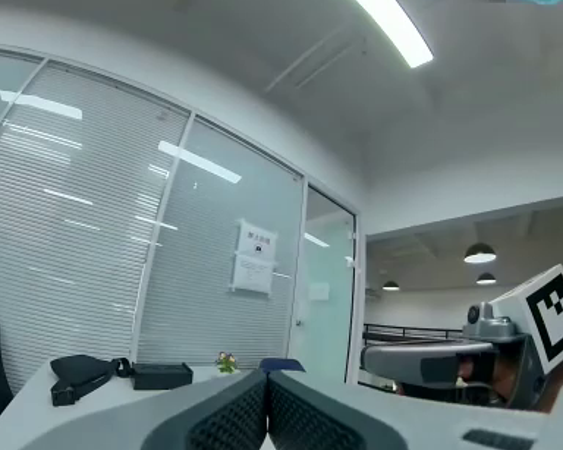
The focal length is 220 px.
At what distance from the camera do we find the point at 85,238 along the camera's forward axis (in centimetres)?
84.1

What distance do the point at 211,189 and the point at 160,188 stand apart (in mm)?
326

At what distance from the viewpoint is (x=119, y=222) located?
0.971m

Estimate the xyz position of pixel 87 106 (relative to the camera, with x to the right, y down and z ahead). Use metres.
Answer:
(-1.078, -0.742, 0.958)

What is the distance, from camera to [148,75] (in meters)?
1.252

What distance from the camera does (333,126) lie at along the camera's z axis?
2.595m

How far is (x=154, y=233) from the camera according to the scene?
3.524ft

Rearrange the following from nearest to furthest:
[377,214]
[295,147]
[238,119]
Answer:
[238,119]
[295,147]
[377,214]

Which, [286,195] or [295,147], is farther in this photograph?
[295,147]

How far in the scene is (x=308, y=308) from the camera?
175.3 centimetres

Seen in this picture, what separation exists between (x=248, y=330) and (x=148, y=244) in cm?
81.4

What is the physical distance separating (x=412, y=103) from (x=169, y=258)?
2.940 metres

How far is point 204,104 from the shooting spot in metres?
1.496

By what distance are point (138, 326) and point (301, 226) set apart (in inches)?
54.04

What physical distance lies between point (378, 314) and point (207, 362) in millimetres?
5561

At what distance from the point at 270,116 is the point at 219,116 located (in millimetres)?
532

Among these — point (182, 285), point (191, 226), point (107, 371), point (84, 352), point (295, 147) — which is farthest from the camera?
point (295, 147)

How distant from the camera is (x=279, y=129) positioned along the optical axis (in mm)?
1960

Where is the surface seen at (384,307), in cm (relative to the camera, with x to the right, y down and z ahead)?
(282.2, 211.6, 542.5)

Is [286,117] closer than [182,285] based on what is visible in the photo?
No

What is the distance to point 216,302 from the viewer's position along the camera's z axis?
3.988 ft

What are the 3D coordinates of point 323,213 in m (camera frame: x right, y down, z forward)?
(0.409, -0.119, 2.186)
